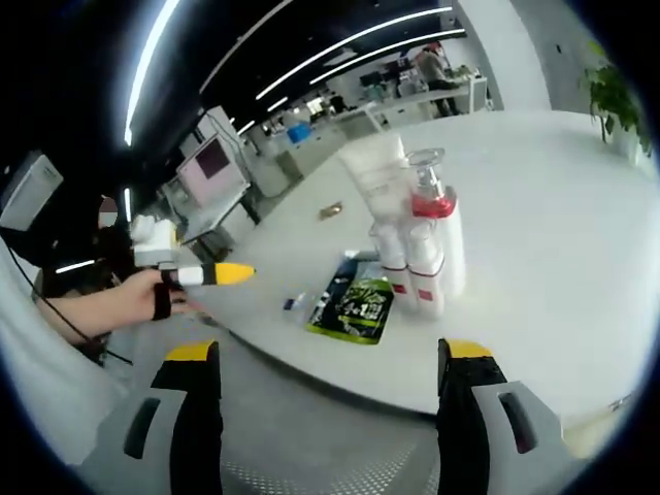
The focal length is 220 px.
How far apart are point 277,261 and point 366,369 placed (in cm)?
34.0

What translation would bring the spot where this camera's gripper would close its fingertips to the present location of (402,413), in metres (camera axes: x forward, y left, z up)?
(0.028, -0.061, -0.103)

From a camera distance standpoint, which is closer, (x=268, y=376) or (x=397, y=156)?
(x=397, y=156)

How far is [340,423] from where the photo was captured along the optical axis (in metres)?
0.17

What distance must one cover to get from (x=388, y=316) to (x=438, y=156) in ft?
0.62

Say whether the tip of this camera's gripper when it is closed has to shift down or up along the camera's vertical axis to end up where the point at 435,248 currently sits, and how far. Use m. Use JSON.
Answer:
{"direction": "up", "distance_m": 0.055}

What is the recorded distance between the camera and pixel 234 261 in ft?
2.07

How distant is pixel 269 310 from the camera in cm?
36.9

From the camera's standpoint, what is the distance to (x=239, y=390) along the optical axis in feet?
0.84

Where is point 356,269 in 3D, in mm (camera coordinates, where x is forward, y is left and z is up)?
(342, -46, -35)

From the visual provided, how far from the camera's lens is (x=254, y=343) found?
0.32 meters

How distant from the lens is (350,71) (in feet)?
13.39

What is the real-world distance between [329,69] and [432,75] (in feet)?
8.66

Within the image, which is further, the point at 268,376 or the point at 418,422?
the point at 268,376

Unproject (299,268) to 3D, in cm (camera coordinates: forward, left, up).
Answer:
(42.7, 5.4, -4.1)

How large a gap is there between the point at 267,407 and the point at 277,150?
11.589ft

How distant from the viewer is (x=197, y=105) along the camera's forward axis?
454mm

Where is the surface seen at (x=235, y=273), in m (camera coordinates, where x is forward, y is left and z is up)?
(0.254, 0.114, -0.032)

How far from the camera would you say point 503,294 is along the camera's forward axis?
0.19 metres

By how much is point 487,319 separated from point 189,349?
26.2 centimetres

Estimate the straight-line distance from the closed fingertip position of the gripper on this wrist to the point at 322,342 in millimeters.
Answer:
157

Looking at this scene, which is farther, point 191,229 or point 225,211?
point 191,229

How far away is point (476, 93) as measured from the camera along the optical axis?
1.08 metres

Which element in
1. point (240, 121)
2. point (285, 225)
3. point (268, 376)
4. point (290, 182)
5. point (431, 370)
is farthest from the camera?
point (240, 121)

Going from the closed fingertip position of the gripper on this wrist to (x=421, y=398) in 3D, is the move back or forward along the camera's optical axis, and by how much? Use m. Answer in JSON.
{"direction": "forward", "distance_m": 0.029}

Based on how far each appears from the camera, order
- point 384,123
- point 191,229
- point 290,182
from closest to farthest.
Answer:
point 191,229 < point 384,123 < point 290,182

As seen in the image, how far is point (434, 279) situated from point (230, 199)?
71.1 cm
